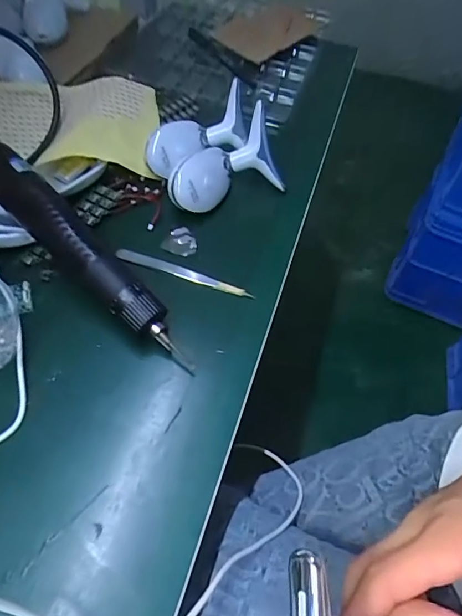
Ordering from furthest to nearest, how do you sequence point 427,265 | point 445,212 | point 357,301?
point 357,301, point 427,265, point 445,212

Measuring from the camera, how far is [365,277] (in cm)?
134.7

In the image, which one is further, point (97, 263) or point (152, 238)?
point (152, 238)

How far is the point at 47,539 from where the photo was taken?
0.26 m

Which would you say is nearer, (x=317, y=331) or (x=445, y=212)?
(x=445, y=212)

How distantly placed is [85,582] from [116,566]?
0.060 feet

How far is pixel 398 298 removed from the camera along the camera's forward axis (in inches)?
50.49

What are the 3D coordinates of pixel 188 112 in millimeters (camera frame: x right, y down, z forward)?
(-50, -225, 494)

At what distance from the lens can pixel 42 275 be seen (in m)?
0.36

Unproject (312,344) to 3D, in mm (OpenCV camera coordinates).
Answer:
(263, 117, 1376)

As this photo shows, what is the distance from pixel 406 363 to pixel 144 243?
1.14 m

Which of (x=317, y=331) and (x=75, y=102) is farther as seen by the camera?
(x=317, y=331)

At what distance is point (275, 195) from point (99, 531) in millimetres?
334

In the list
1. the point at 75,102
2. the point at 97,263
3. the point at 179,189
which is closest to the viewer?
the point at 97,263

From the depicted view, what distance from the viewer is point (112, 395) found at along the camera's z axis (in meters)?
0.31

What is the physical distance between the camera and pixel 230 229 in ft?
1.62

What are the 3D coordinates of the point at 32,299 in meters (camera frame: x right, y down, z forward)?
(-0.160, -0.006, 0.344)

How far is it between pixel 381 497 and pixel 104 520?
0.832 feet

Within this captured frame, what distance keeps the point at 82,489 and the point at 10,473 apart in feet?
0.15

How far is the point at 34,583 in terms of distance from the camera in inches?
9.56

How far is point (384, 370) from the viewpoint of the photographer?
4.383 feet

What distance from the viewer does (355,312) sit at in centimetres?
135.3

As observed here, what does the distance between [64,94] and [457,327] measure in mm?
1182
